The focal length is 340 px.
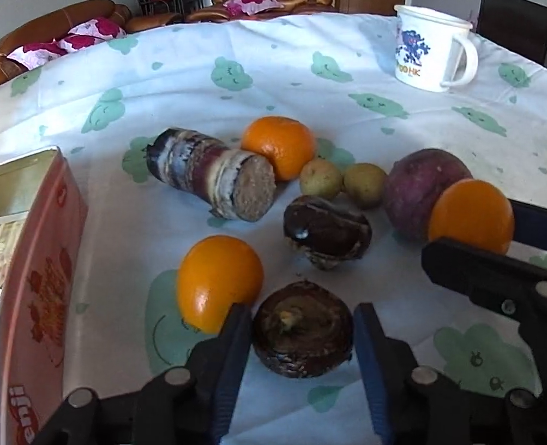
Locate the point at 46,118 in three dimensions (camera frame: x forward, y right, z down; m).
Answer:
(0.290, -0.251, -0.113)

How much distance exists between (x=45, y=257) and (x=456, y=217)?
0.585ft

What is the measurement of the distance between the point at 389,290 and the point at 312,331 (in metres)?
0.06

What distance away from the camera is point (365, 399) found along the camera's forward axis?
11.2cm

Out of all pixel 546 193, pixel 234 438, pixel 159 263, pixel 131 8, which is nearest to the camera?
pixel 234 438

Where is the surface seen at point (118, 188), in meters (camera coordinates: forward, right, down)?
(0.213, -0.108, -0.024)

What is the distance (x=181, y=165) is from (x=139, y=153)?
0.271ft

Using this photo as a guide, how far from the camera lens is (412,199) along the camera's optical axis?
0.487ft

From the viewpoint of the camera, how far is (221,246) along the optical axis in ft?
0.43

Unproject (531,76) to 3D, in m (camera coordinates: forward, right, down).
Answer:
(0.325, 0.350, -0.207)

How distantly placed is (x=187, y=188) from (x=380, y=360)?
0.475ft

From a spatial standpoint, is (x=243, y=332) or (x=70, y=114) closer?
(x=243, y=332)

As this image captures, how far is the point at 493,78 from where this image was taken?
35.0 cm

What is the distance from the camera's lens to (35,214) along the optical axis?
0.13m

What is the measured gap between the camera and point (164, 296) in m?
0.15

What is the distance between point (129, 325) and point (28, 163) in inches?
5.11

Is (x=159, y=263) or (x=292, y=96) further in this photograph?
(x=292, y=96)

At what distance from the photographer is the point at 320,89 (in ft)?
1.08

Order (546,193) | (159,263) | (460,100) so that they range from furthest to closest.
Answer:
1. (460,100)
2. (546,193)
3. (159,263)

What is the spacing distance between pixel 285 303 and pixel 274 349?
0.056 ft

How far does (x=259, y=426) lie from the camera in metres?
0.11

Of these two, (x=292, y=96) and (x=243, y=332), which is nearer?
(x=243, y=332)

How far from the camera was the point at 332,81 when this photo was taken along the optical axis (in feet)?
1.15
